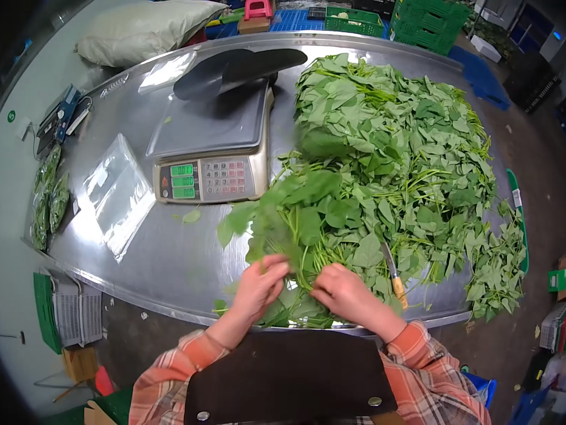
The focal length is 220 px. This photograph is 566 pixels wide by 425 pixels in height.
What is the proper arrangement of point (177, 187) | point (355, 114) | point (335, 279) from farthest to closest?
point (177, 187), point (355, 114), point (335, 279)

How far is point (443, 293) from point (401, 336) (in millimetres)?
279

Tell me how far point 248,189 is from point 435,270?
51.0cm

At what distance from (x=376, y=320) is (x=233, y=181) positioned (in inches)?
16.48

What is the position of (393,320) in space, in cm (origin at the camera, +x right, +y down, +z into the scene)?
(17.3, 17.3, 28.4)

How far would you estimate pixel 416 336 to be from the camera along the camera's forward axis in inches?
10.35

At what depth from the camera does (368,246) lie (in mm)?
434

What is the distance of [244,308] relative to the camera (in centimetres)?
31.0

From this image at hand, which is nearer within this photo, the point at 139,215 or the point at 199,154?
the point at 199,154

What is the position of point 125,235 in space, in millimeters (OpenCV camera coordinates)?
(-500, 70, 552)

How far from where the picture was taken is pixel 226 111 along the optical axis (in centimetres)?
50.9

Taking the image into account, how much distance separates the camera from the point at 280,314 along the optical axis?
1.447 feet

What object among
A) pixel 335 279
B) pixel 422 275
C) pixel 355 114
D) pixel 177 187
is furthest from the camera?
pixel 177 187

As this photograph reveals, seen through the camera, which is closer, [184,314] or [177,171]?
[184,314]

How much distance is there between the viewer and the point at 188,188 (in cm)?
53.0

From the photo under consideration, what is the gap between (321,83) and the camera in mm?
417

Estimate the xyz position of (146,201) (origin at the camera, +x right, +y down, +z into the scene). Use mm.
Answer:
(-425, -33, 579)

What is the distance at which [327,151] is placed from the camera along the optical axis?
452mm

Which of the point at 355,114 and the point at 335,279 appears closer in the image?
the point at 335,279

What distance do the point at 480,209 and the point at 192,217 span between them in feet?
2.437

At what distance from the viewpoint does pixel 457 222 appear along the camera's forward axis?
41.4 centimetres

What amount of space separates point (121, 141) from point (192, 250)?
1.755 feet

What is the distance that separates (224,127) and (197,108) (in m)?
0.131
